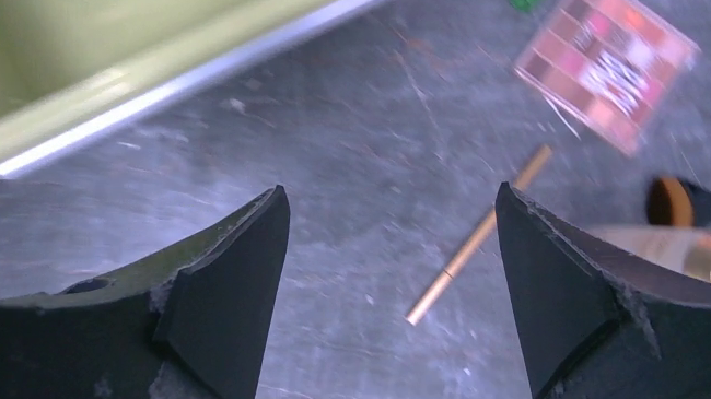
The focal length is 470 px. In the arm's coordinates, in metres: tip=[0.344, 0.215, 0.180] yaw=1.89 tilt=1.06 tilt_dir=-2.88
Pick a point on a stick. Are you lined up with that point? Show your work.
Stick: pixel (485, 230)
Going straight down, the gripper lands at: (367, 212)
Error right in the image ≈ 0.079 m
Error up in the image ≈ -0.012 m
Image right, in the arm's axes = (cos(yaw), sin(yaw)) = (cos(1.89), sin(1.89)) = (-0.314, 0.949)
Image up, in the arm's axes = (-sin(yaw), cos(yaw)) = (-0.949, -0.314)
Move = error right · image right + error up · image up = 0.079 · (-0.314, 0.949) + (-0.012) · (-0.949, -0.314) = (-0.013, 0.079) m
Goal = tip + move = (0.344, 0.215) + (-0.013, 0.079) = (0.331, 0.294) m
Distance to move = √((-0.013)² + 0.079²) = 0.080 m
Lined up (within 0.02 m)? 0.080 ≥ 0.02, so no
